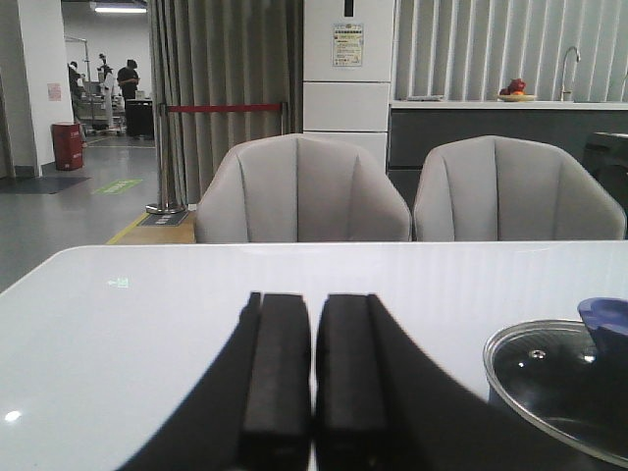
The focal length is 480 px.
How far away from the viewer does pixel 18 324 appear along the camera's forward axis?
577 mm

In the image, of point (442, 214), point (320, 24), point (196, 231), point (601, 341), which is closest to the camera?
point (601, 341)

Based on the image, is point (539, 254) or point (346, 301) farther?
point (539, 254)

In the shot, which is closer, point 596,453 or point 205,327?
point 596,453

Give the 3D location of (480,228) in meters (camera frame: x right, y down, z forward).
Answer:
(0.413, 0.036, 1.204)

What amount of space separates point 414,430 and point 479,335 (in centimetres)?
54.2

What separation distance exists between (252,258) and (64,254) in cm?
30.4

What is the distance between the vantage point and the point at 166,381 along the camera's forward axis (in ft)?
1.55

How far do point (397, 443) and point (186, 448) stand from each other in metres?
0.03

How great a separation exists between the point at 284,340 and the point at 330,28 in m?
3.32

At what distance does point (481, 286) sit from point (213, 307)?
38.6 centimetres

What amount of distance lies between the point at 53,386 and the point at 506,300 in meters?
0.55

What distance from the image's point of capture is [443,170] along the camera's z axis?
1.19 m

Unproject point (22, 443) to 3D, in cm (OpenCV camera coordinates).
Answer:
(-23.4, 18.3, 38.6)

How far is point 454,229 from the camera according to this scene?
118.3 centimetres

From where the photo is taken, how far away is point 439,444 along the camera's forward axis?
0.217ft

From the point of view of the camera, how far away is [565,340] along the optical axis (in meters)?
0.39

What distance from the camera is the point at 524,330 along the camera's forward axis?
401 mm

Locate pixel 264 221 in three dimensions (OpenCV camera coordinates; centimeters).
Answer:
(-12.1, 1.8, 115.4)

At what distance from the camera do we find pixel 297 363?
0.09 metres

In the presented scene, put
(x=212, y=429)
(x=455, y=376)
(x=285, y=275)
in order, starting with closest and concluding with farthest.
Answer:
(x=212, y=429) → (x=455, y=376) → (x=285, y=275)

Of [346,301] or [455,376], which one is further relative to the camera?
[455,376]

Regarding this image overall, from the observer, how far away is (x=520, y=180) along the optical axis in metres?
1.21
